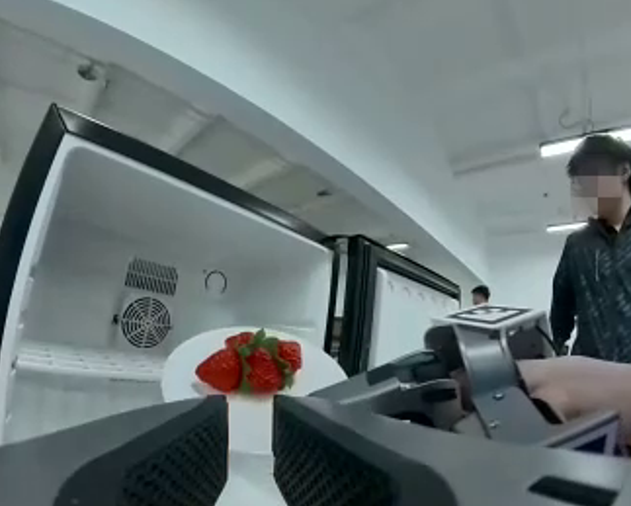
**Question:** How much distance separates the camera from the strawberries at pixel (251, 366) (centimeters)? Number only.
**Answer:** 21.8

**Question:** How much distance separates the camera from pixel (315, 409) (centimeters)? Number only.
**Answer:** 9.5

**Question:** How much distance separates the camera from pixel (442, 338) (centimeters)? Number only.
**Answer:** 20.4

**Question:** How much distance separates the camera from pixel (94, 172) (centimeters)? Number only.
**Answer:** 22.3

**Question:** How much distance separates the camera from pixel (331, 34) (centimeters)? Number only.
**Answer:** 215.0

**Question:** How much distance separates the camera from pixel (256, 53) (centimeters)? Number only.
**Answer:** 150.3

